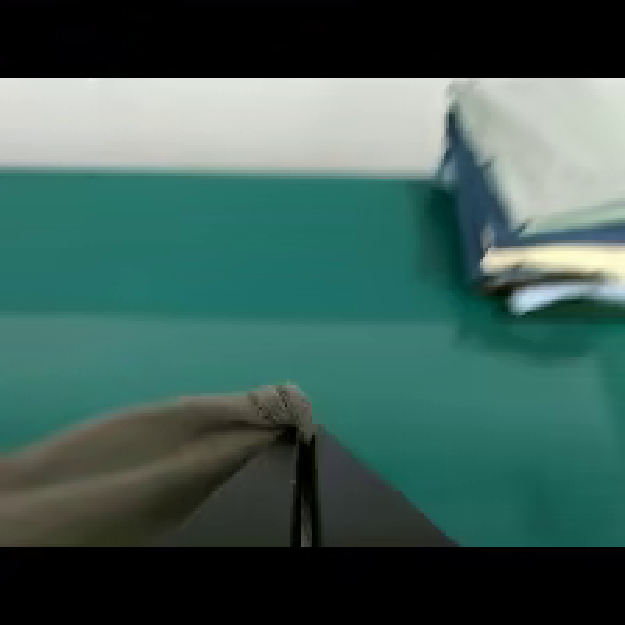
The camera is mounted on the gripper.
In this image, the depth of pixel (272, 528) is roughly 11 cm.
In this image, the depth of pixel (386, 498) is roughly 12 cm.
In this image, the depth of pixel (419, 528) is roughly 11 cm.
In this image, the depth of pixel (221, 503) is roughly 12 cm.
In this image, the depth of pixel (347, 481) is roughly 13 cm.
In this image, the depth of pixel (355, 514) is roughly 12 cm.
